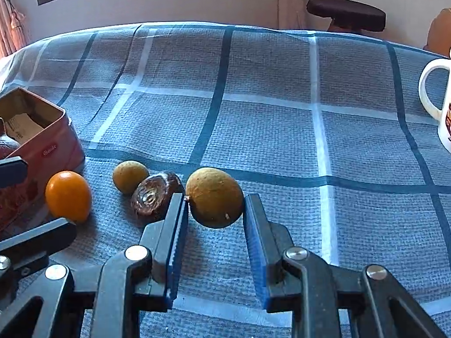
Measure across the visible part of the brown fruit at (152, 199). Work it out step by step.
Physical size ≈ 3.5 cm
Endpoints: (139, 217), (172, 173)
Size in the image = √((172 − 139)² + (217 − 173)²) = 55 px
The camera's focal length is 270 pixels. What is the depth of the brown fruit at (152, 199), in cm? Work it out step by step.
Depth = focal length × physical size / size in the image = 270 × 3.5 / 55 = 17.2 cm
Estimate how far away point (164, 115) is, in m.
0.272
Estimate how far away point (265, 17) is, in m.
2.067
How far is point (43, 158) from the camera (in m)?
0.189
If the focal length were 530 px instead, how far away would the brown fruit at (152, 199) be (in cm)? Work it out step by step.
Depth = focal length × physical size / size in the image = 530 × 3.5 / 55 = 33.7 cm
